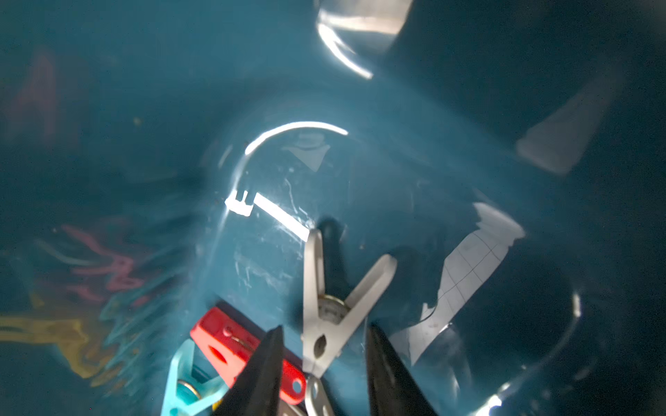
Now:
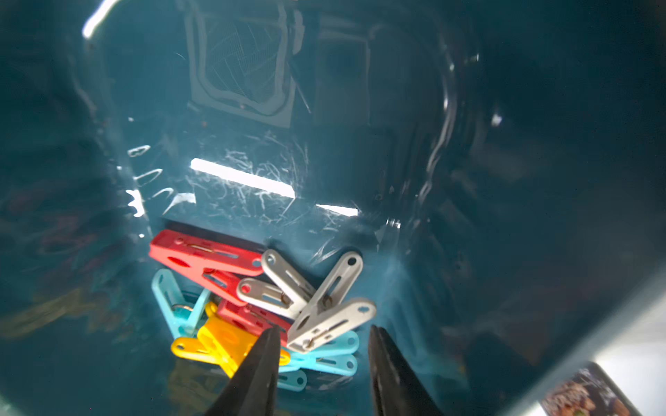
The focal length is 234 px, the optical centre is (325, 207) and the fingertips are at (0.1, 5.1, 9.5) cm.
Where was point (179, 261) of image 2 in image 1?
[218, 354]
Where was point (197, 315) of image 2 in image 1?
[202, 408]
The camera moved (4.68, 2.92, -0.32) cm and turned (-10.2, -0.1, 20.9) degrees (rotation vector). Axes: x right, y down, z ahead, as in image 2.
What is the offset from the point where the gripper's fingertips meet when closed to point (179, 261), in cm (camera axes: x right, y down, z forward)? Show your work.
In image 1: (218, 354)
Lens distortion: small
With the camera's turn undone = (218, 354) rotated by (10.2, 0.1, -20.9) degrees = (275, 326)
Disparity in x = 275 − 179 = 96 px
Pixels from centre = 275 − 325 = -50 px
Depth = (focal length × move right − pixels from centre × move ahead) ÷ disparity = (234 × 4.68 − (-50) × (-0.32)) ÷ 96 = (1095.12 − 16) ÷ 96 = 1079.12 ÷ 96 = 11.2 cm
Right of the camera ≈ -7.0 cm
Down from the camera ≈ 2.4 cm
From the fingertips = (right, down, depth) − fingertips = (-7.0, 2.4, 11.2) − (0.1, 5.1, 9.5) = (-7.1, -2.7, 1.7) cm
If I closed now, would that point be between the fingertips? no
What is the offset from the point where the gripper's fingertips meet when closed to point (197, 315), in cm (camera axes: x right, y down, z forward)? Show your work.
In image 1: (202, 408)
Lens distortion: small
With the camera's turn undone = (202, 408) rotated by (10.2, 0.1, -20.9) degrees = (281, 370)
Disparity in x = 281 − 197 = 84 px
Pixels from centre = 281 − 325 = -44 px
Depth = (focal length × move right − pixels from centre × move ahead) ÷ disparity = (234 × 4.68 − (-44) × (-0.32)) ÷ 84 = (1095.12 − 14.08) ÷ 84 = 1081.04 ÷ 84 = 12.9 cm
Right of the camera ≈ -7.0 cm
Down from the camera ≈ 5.6 cm
From the fingertips = (right, down, depth) − fingertips = (-7.0, 5.6, 12.9) − (0.1, 5.1, 9.5) = (-7.1, 0.5, 3.4) cm
If I closed now, would that point be between the fingertips? no
